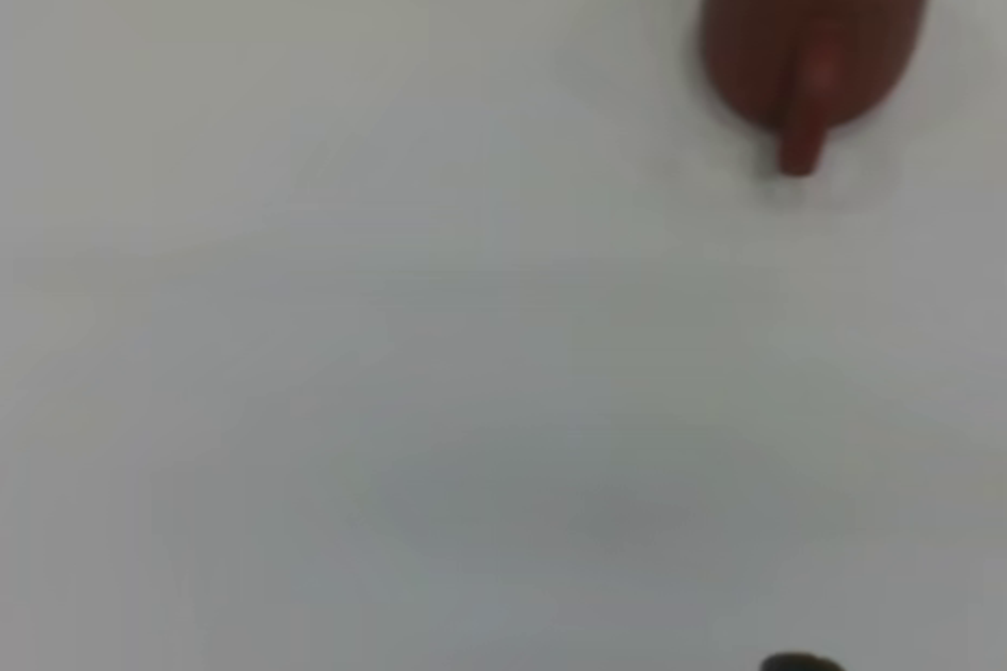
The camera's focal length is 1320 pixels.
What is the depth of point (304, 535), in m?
0.468
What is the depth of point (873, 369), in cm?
49.0
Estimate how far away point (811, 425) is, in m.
0.481
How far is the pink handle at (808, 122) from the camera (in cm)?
49.2
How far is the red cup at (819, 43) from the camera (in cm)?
51.7
